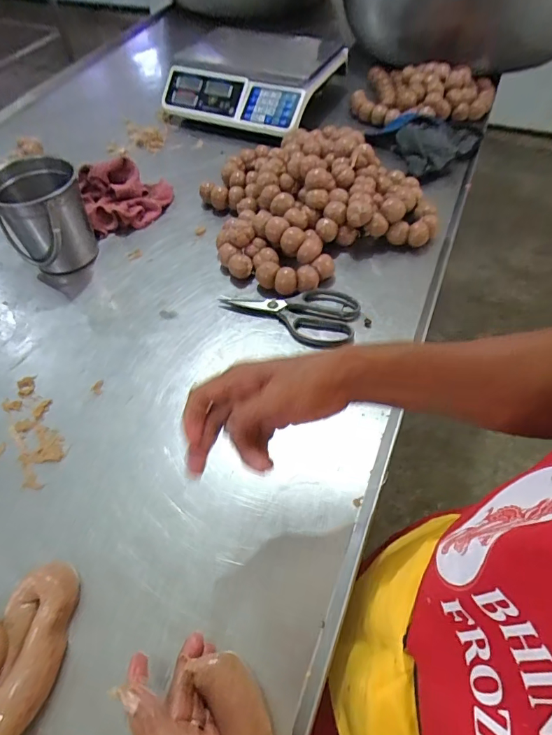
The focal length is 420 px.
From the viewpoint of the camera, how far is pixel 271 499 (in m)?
0.463

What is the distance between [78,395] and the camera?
1.818ft

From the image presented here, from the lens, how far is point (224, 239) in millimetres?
676

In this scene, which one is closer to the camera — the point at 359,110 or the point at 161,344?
the point at 161,344

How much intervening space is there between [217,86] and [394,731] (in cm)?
102.8

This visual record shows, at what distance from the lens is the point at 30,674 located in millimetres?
345

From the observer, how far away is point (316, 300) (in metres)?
0.641

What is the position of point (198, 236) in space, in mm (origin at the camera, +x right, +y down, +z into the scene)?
(-133, -222, 737)

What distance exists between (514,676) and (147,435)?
43.1 cm

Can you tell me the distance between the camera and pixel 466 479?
122.8cm

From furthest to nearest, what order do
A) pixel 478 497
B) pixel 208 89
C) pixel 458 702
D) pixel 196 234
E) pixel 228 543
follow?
pixel 478 497
pixel 208 89
pixel 196 234
pixel 228 543
pixel 458 702

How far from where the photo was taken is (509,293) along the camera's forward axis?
5.461 feet

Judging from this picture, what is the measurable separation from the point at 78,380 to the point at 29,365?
75 mm

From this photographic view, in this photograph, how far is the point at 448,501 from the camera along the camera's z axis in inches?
47.90

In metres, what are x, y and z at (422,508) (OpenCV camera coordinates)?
(0.424, 0.413, 1.218)

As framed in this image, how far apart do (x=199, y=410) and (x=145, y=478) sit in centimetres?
19.7

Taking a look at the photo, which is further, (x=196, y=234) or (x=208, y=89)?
(x=208, y=89)

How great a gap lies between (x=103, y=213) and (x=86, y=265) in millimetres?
94

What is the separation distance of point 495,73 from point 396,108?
29.1cm

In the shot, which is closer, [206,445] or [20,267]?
[206,445]

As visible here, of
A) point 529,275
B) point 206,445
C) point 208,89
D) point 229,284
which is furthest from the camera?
point 529,275

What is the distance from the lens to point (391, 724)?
304 mm

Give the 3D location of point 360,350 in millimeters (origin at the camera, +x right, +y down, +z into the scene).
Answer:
(67, -13, 337)
